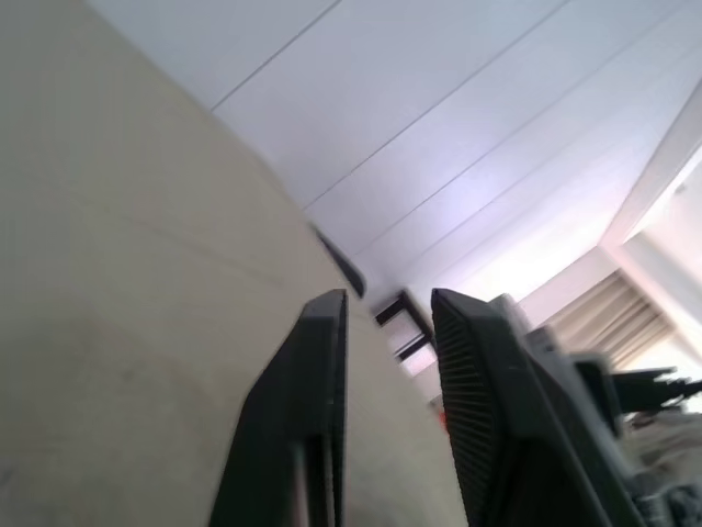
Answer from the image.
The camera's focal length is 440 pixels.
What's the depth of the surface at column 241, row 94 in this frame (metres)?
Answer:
approx. 0.660 m
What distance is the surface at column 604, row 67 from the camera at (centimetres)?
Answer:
approx. 101.3 cm
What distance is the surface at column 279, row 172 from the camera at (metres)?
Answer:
approx. 0.840 m
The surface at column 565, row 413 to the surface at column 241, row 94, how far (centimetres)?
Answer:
approx. 69.3 cm
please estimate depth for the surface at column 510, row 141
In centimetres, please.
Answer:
approx. 106.6 cm
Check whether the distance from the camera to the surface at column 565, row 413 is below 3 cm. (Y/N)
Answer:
N
